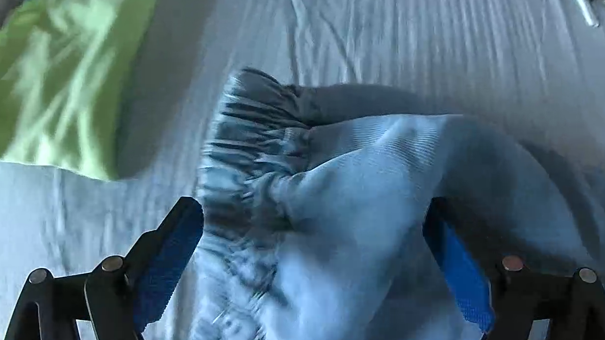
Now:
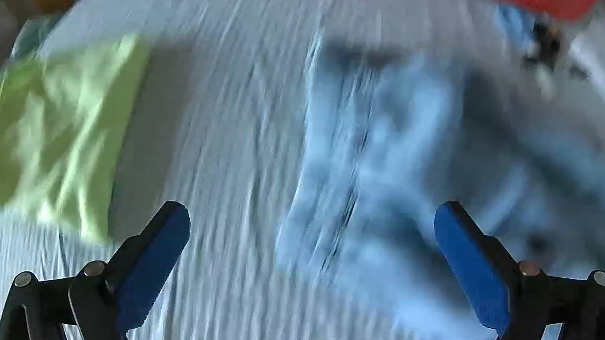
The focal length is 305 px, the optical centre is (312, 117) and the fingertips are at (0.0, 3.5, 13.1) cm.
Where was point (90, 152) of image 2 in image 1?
[97, 71]
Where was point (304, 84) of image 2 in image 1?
out of view
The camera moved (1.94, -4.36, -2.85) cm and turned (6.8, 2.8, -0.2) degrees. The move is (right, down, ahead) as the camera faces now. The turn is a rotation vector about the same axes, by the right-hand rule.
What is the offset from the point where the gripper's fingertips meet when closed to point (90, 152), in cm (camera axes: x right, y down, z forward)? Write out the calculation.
In image 1: (97, 71)
Lens distortion: too large to triangulate
Depth by eye ≈ 20.7 cm
Right of the camera ≈ -18.8 cm
Down from the camera ≈ 2.9 cm
From the fingertips = (right, down, depth) − fingertips = (-18.8, 2.9, 20.7) − (0.0, 3.5, 13.1) = (-18.8, -0.6, 7.6) cm
Between the fingers? no
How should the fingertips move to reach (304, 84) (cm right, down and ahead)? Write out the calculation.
In image 1: out of view, so can't triangulate
Depth by eye ≈ 24.9 cm
Right of the camera = (x − centre x) × depth / focal length = (304 − 312) × 24.9 / 305 = -0.7 cm
Down from the camera = (y − centre y) × depth / focal length = (84 − 117) × 24.9 / 305 = -2.7 cm
From the fingertips = (right, down, depth) − fingertips = (-0.7, -2.7, 24.9) − (0.0, 3.5, 13.1) = (-0.7, -6.2, 11.8) cm
Between the fingers? no
